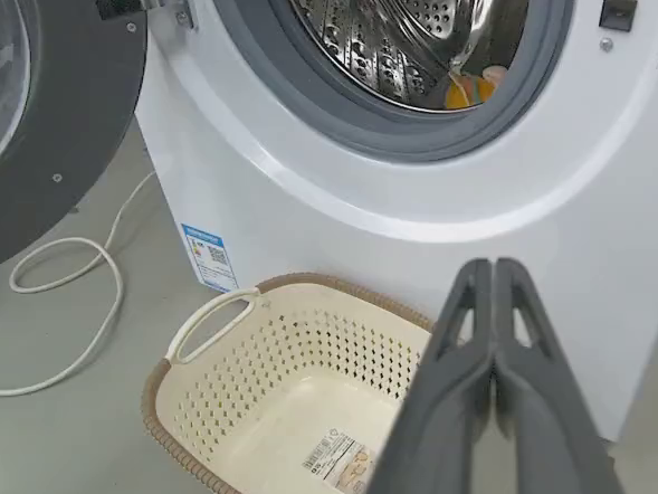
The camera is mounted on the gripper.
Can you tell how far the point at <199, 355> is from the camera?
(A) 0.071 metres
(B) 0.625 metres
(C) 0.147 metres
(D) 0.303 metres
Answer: (B)
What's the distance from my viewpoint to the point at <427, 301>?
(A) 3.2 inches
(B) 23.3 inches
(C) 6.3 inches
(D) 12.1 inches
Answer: (B)
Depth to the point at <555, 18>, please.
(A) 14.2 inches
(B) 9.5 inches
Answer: (A)
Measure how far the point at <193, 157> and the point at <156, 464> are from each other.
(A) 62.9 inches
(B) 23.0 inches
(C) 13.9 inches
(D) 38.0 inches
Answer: (C)
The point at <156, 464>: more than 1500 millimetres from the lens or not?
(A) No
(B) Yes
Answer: (A)
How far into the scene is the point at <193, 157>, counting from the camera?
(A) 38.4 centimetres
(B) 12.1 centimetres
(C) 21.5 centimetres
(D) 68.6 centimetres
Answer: (D)
